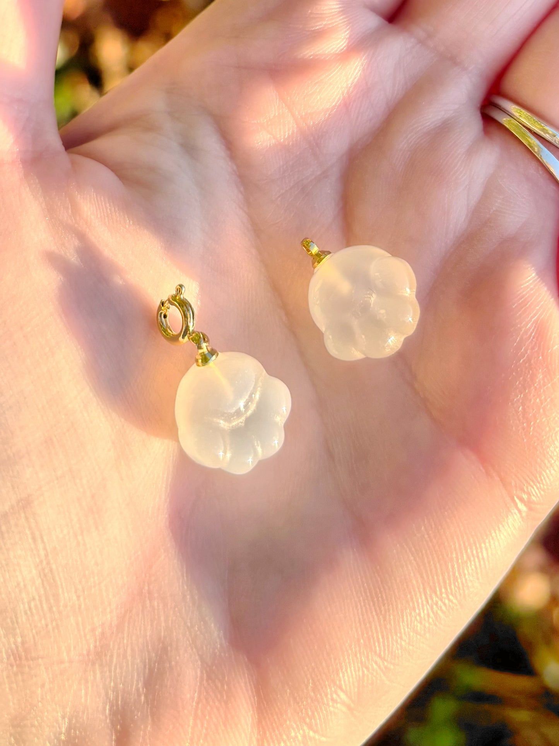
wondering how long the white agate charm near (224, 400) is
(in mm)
24 mm
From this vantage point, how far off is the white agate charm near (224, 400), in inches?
4.9 in
